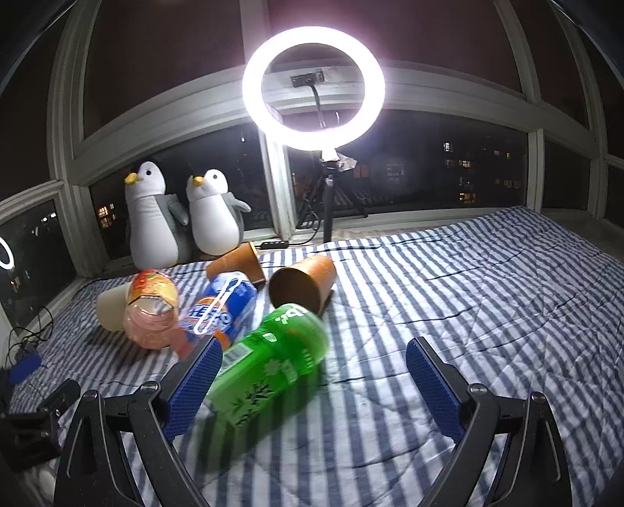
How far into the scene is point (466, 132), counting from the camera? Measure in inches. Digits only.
19.9
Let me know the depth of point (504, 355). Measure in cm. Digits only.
18.0
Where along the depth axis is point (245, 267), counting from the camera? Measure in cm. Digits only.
34.5
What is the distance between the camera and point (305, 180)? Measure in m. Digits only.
0.556
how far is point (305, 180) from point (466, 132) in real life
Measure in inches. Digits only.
19.7
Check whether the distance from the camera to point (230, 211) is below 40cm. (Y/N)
N.
